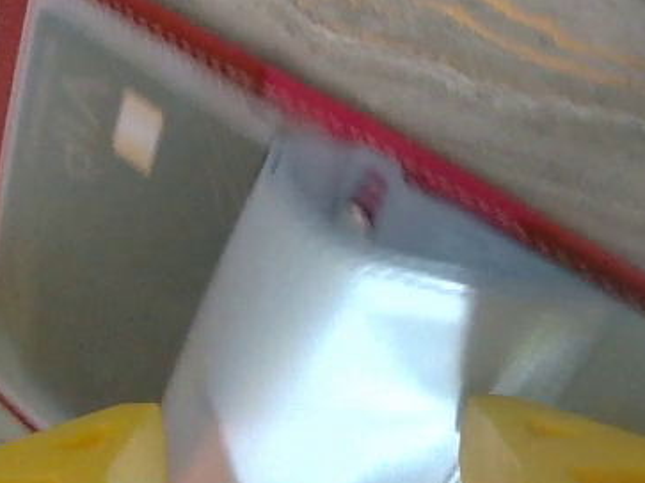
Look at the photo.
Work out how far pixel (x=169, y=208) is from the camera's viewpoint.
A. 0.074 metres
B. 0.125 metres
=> B
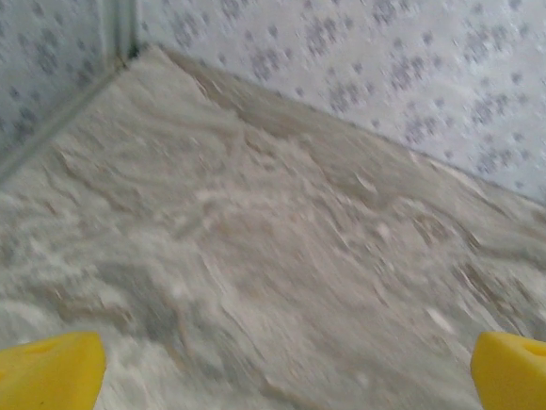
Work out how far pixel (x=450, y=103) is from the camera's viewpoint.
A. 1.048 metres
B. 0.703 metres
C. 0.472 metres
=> C
